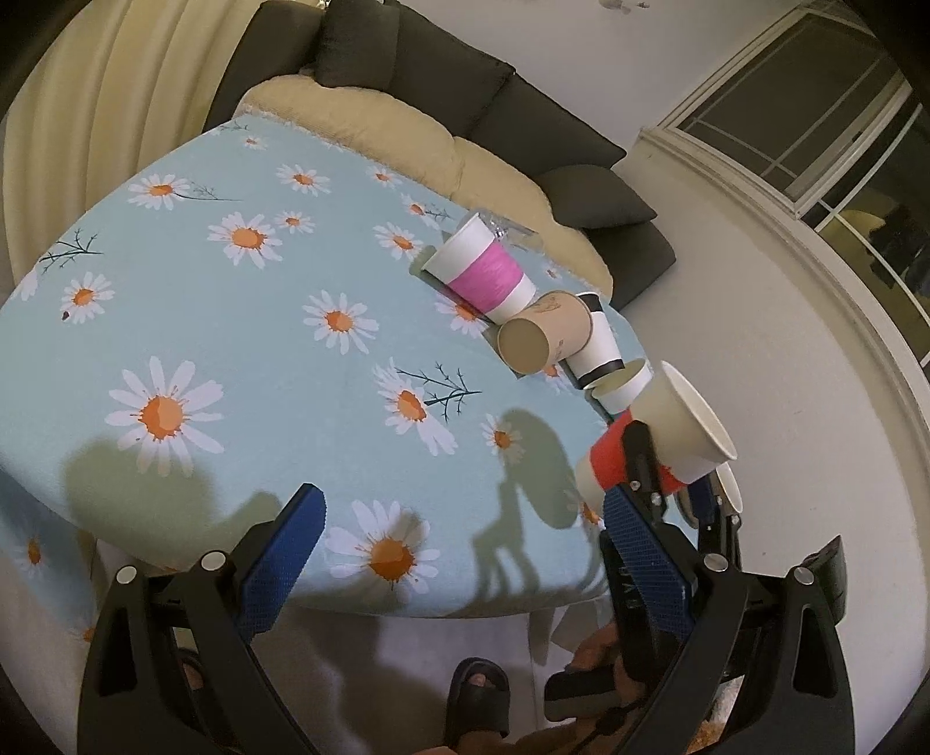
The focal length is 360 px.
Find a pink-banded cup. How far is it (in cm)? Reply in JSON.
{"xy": [486, 273], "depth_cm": 29.8}
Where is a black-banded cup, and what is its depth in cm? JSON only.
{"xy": [599, 343], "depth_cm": 35.5}
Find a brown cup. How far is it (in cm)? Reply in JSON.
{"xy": [544, 340], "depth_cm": 28.7}
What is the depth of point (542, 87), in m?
1.016
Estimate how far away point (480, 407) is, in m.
0.266
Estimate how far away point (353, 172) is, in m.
0.366
